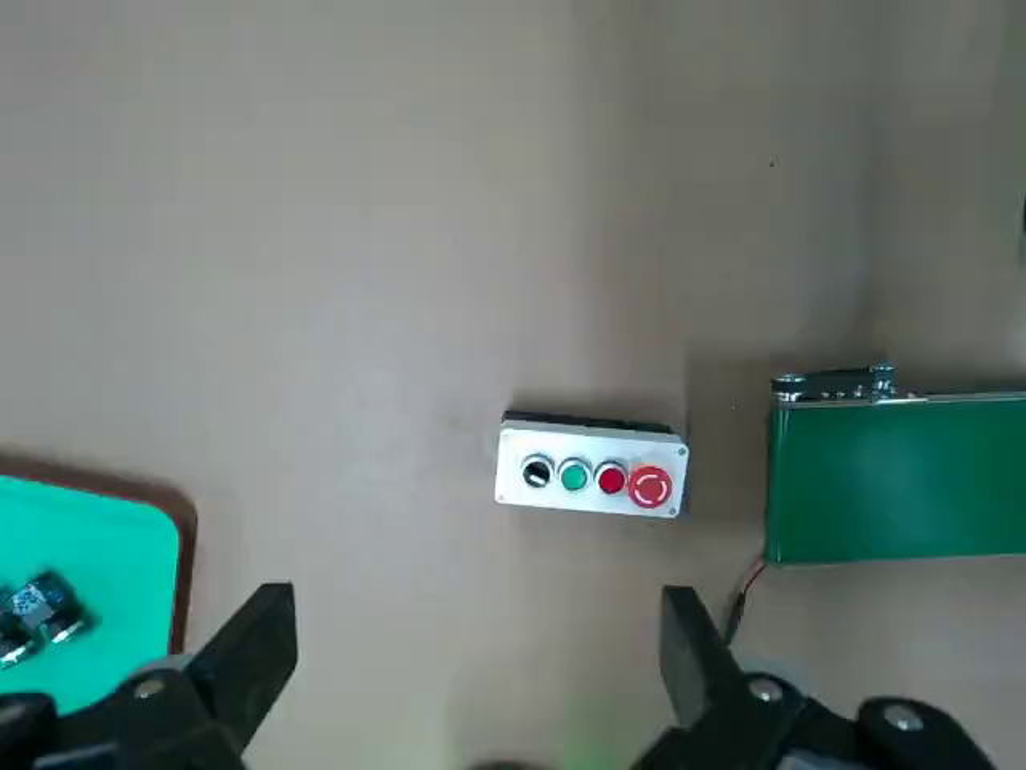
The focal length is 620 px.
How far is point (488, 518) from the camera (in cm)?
64.2
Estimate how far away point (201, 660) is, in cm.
10.6
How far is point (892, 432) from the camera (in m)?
0.556
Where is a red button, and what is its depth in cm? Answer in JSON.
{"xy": [650, 488], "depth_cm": 54.6}
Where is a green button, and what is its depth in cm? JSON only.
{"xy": [574, 477], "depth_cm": 55.2}
